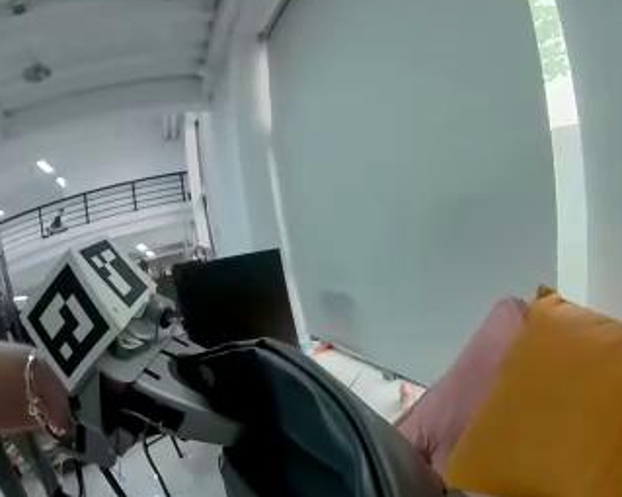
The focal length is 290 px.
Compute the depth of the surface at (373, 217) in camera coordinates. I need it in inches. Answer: The range from the camera to the surface at (373, 217) is 44.5 in.
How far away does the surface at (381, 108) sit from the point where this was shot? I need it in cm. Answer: From the viewpoint of this photo, the surface at (381, 108) is 102.3 cm away.
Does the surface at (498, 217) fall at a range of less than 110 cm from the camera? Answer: Yes.
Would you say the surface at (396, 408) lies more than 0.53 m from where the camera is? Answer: Yes.
